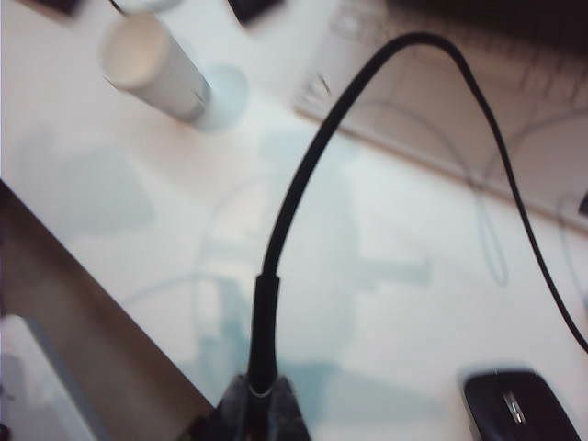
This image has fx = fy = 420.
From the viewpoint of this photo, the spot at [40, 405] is 435mm away.
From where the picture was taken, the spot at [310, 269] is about 375mm away.
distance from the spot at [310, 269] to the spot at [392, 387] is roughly 116mm
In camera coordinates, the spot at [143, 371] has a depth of 1266mm.
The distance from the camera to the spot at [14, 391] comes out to 450mm.
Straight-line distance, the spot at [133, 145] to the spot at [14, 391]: 296mm.
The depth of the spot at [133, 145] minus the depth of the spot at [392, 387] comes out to 138mm.
